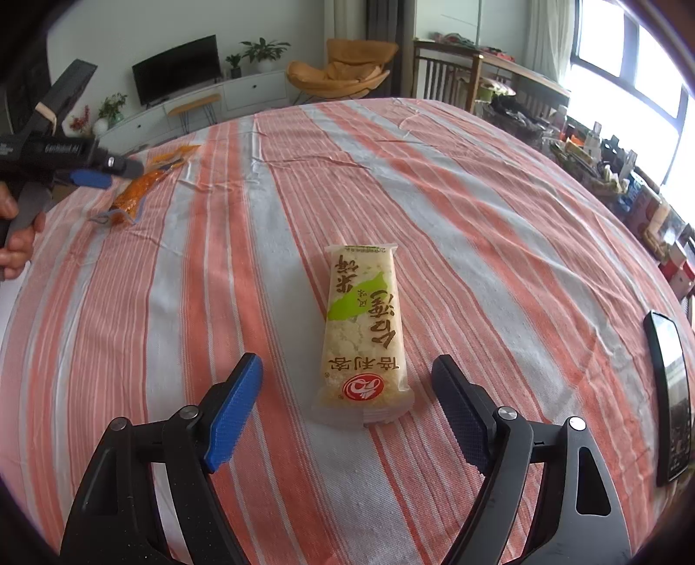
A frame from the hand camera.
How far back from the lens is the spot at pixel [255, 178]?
23.1 centimetres
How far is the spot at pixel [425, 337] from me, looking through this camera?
13.0 centimetres
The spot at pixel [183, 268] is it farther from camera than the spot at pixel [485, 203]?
No
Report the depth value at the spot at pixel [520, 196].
21.9 centimetres
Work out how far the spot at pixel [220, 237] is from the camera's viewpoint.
18.1 centimetres
